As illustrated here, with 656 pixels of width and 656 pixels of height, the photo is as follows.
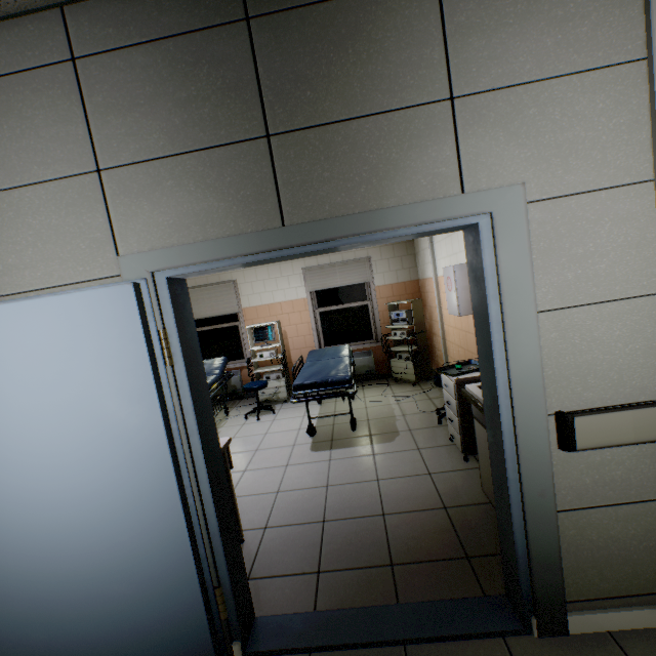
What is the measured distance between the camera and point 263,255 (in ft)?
5.02

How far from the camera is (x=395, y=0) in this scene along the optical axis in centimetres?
138

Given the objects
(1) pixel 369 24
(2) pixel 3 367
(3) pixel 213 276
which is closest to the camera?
(1) pixel 369 24

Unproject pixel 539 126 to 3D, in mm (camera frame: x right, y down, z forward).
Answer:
(907, -863, 1405)

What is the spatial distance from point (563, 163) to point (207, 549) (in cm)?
249

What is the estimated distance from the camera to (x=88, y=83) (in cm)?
149

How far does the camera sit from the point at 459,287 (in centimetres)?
372

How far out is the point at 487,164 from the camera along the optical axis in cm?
143

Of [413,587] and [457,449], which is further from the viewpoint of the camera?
[457,449]

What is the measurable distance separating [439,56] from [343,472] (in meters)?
3.37

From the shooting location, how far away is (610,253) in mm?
1446

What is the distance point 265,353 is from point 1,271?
14.7 ft

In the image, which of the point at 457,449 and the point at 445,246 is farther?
the point at 445,246

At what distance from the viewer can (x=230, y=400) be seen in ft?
22.5

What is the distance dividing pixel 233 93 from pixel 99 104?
2.04 feet

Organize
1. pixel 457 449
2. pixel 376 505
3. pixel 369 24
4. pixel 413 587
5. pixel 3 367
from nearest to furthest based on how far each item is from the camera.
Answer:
1. pixel 369 24
2. pixel 3 367
3. pixel 413 587
4. pixel 376 505
5. pixel 457 449

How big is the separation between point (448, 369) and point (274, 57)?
9.88 ft

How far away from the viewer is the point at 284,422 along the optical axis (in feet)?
16.8

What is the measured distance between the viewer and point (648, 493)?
1.56 m

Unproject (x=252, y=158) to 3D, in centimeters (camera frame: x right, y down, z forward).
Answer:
(-34, -77, 149)

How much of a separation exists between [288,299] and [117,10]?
5.19m

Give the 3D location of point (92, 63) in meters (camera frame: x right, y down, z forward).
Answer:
(-1.06, -1.20, 1.48)

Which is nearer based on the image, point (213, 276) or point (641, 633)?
point (641, 633)
